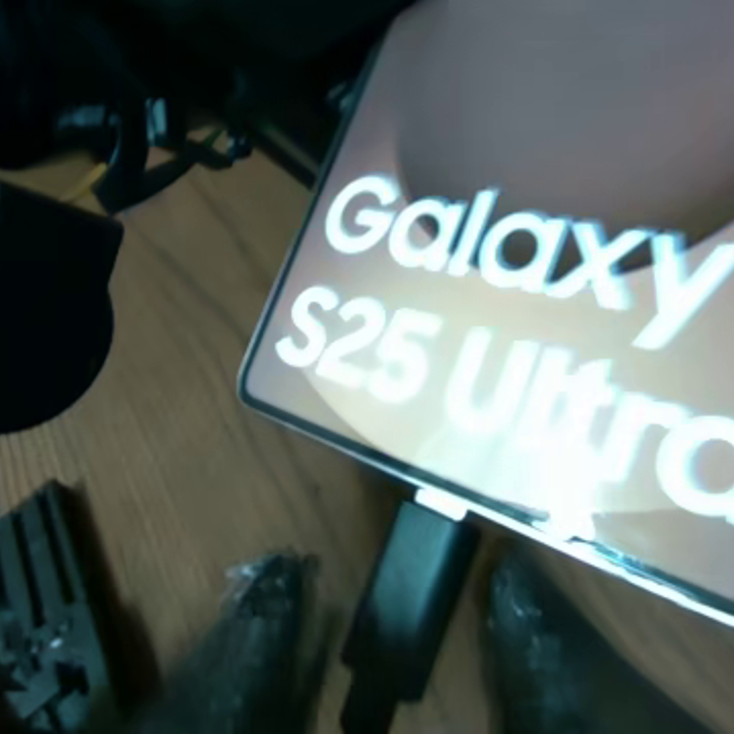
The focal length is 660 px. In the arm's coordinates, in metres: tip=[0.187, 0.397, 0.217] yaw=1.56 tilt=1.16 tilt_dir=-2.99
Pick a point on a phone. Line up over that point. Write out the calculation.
Phone: at (594, 288)
Spot straight below the gripper: (375, 606)
Offset right in the picture ≈ 0.038 m
Offset up in the picture ≈ 0.021 m
Picture right, in the arm's axes = (cos(yaw), sin(yaw)) = (cos(1.56), sin(1.56)) = (0.011, 1.000)
Picture up, in the arm's axes = (-sin(yaw), cos(yaw)) = (-1.000, 0.011)
Move = offset right * picture right + offset up * picture up = 0.038 * (0.011, 1.000) + 0.021 * (-1.000, 0.011) = (-0.021, 0.038) m
New position = tip + move = (0.187, 0.397) + (-0.021, 0.038) = (0.166, 0.435) m
Length of the move = sqrt((-0.021)^2 + 0.038^2) = 0.043 m
Already lined up (within 0.02 m)? 0.043 >= 0.02, so no
